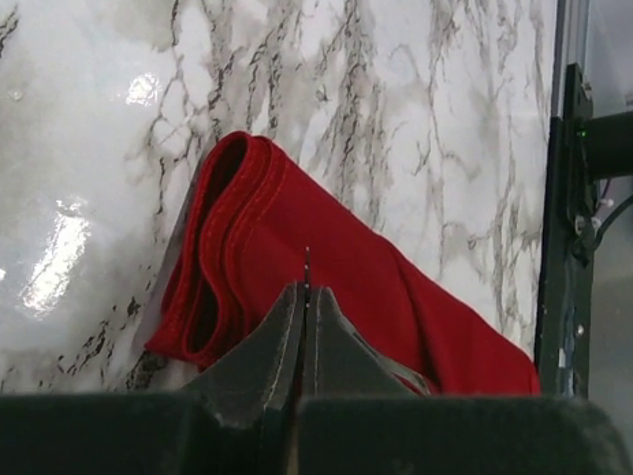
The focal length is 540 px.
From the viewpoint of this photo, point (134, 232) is 0.15 metres away.
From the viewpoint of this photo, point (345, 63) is 0.24 metres away.
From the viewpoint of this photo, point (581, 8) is 0.63 metres away.
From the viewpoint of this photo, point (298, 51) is 0.21 metres away.
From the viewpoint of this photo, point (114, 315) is 0.14 metres away.
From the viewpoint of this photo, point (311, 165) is 0.21 metres away.
